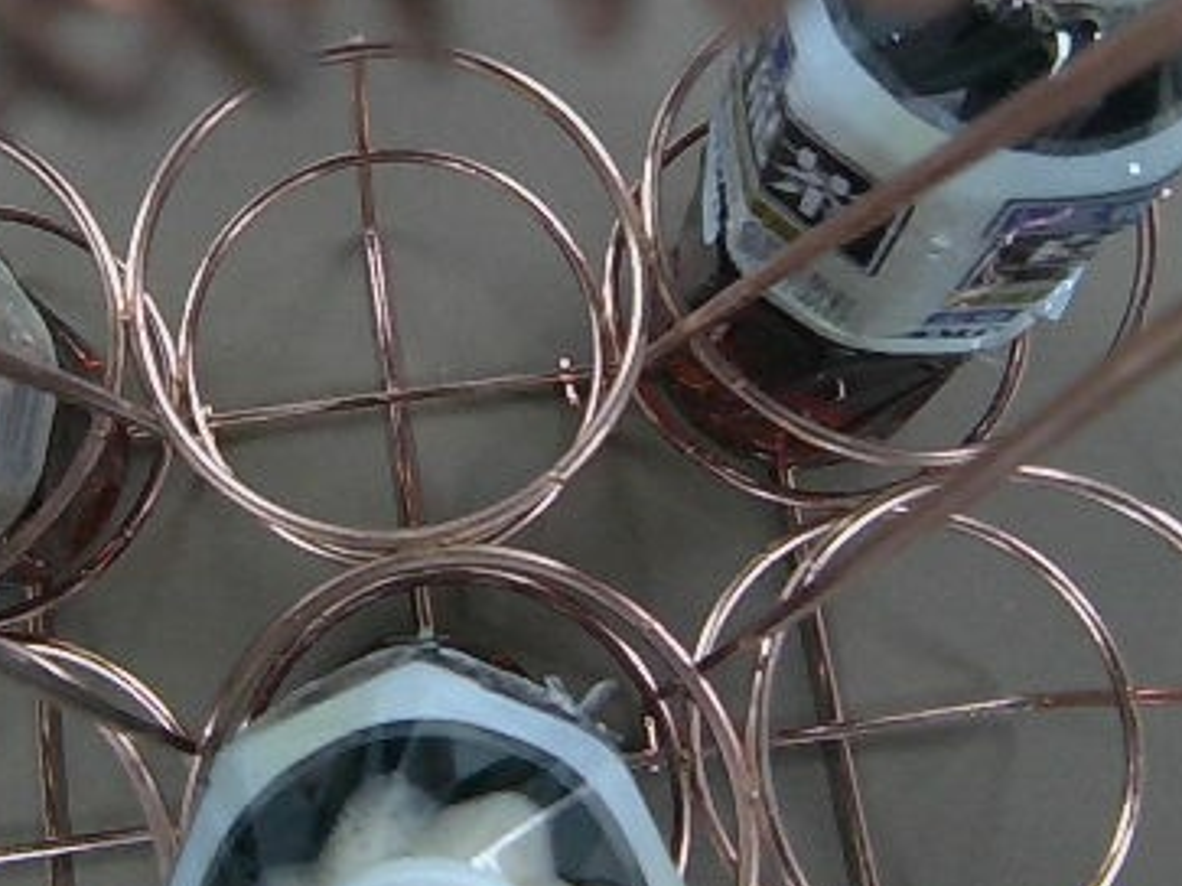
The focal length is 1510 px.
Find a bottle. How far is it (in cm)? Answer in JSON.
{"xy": [512, 835], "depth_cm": 16.0}
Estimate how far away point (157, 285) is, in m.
0.365
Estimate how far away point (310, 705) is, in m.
0.177
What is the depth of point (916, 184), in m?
0.173
